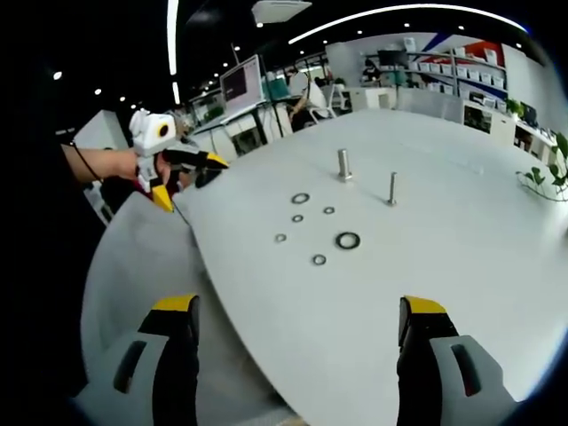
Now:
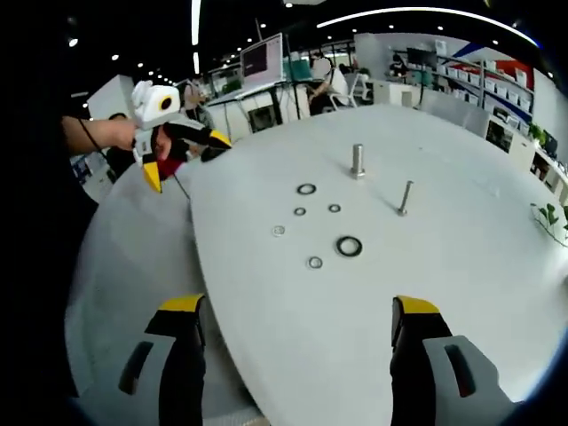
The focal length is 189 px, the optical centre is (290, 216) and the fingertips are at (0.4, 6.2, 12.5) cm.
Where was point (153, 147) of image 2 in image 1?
[157, 172]
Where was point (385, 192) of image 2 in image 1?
[373, 188]
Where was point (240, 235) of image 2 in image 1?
[245, 248]
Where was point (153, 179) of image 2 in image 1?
[163, 200]
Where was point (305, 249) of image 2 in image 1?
[308, 250]
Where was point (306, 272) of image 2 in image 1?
[310, 269]
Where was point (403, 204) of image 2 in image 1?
[391, 195]
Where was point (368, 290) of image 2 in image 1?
[371, 277]
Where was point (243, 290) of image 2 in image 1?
[255, 297]
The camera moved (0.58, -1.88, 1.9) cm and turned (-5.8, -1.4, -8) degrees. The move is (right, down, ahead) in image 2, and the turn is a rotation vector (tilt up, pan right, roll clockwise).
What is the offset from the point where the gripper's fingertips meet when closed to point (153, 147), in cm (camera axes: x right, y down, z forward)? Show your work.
In image 1: (157, 172)
Lens distortion: too large to triangulate
Depth by eye ≈ 19.3 cm
Right of the camera ≈ -18.7 cm
Down from the camera ≈ -9.4 cm
From the fingertips = (right, down, depth) − fingertips = (-18.7, -9.4, 19.3) − (0.4, 6.2, 12.5) = (-19.1, -15.6, 6.8) cm
Between the fingers? no
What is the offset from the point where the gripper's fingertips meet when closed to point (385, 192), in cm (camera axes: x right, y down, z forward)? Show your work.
In image 1: (373, 188)
Lens distortion: too large to triangulate
Depth by eye ≈ 29.4 cm
Right of the camera ≈ 16.3 cm
Down from the camera ≈ -4.2 cm
From the fingertips = (right, down, depth) − fingertips = (16.3, -4.2, 29.4) − (0.4, 6.2, 12.5) = (15.9, -10.4, 16.9) cm
Between the fingers? no
